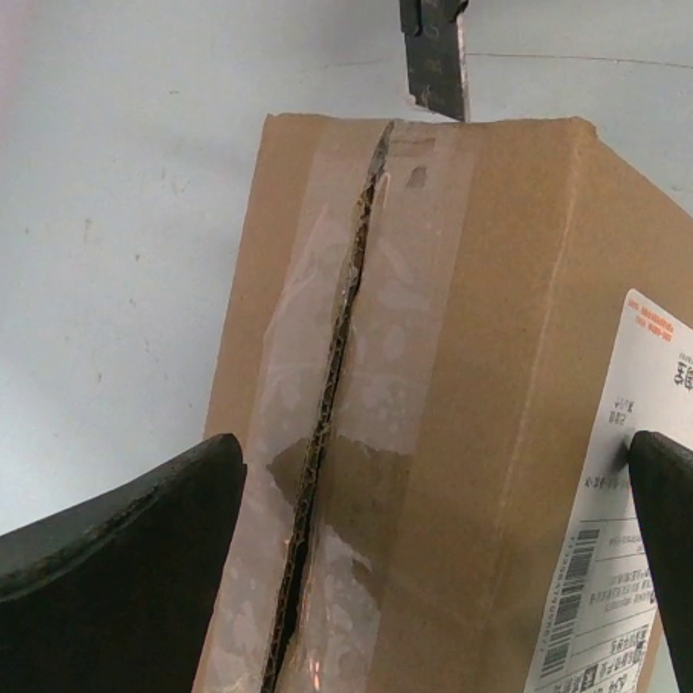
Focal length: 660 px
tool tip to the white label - 0.054 m.
